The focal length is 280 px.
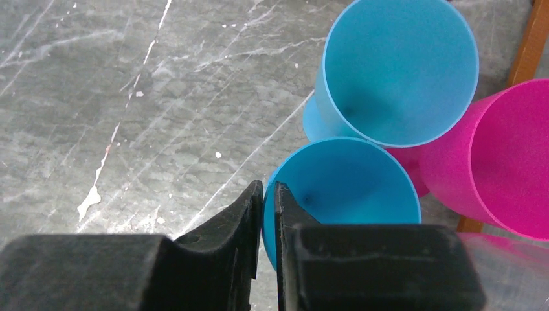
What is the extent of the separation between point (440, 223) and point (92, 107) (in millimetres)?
404

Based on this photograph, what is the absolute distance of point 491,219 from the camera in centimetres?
14.3

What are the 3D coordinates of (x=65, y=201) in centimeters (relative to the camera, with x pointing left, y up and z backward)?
(23.5, -5.2, -30.6)

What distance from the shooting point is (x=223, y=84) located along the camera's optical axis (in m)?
0.311

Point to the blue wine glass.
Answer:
(343, 188)

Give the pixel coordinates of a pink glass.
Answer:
(505, 162)

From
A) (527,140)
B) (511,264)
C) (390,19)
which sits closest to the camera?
(511,264)

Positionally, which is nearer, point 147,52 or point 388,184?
point 388,184

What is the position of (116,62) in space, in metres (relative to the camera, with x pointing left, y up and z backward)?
(0.183, 0.103, -0.313)

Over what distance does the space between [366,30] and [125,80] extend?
26.7 centimetres

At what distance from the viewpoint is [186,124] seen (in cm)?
30.9

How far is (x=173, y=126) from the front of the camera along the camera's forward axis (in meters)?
0.309

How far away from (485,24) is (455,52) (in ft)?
0.748

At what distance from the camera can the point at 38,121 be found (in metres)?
0.310

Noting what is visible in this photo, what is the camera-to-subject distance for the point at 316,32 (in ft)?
1.029

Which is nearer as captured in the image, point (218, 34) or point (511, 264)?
point (511, 264)

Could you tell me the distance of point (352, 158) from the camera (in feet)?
0.525

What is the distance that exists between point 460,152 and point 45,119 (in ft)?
1.296

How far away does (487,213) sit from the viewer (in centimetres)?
14.1
